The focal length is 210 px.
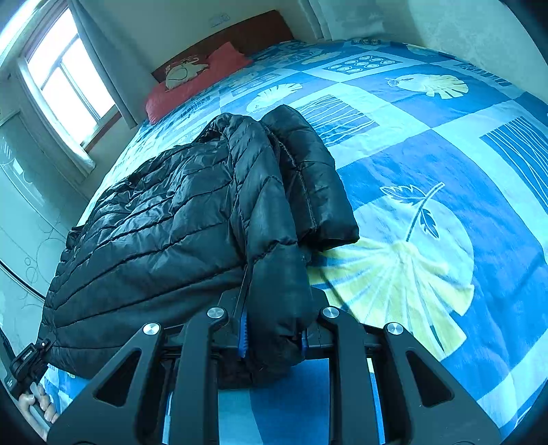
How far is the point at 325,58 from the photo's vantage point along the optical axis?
52.0 centimetres

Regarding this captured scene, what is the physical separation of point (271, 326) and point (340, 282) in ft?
0.241

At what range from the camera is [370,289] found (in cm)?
12.3

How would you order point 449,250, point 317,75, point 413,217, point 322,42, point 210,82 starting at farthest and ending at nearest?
point 210,82
point 322,42
point 317,75
point 413,217
point 449,250

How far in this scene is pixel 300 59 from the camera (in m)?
0.634

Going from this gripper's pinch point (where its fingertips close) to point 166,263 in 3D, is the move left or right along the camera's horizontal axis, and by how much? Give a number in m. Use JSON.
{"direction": "left", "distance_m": 0.082}

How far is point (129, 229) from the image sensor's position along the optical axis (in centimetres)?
17.9

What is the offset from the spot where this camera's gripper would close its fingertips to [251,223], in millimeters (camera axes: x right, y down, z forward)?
(-14, -35, -7)

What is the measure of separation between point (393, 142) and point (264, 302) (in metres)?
0.201

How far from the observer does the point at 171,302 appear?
0.439 feet

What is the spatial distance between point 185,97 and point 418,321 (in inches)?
59.34

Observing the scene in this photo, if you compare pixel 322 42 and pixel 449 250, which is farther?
pixel 322 42

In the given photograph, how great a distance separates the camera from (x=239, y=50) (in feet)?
4.157

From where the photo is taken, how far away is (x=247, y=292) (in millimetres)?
94

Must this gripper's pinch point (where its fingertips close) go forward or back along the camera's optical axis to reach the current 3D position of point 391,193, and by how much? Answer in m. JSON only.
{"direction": "forward", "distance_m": 0.025}

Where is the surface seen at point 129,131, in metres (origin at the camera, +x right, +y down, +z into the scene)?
(-1.403, -0.868, 1.563)

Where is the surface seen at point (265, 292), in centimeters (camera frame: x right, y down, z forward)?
(-0.4, 3.0, 8.7)

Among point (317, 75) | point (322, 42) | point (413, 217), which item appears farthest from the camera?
point (322, 42)

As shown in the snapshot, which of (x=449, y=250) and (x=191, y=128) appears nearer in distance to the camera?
(x=449, y=250)

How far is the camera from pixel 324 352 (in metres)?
0.064

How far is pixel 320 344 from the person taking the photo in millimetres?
65

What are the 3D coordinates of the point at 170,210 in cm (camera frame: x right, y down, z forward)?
(-9.5, -1.0, 17.7)

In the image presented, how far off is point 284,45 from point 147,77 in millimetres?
1155

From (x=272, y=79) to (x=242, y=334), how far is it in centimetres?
66.2

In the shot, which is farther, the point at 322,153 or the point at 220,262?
the point at 322,153

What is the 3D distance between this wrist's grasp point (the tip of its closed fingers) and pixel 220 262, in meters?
0.039

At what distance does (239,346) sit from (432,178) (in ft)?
0.610
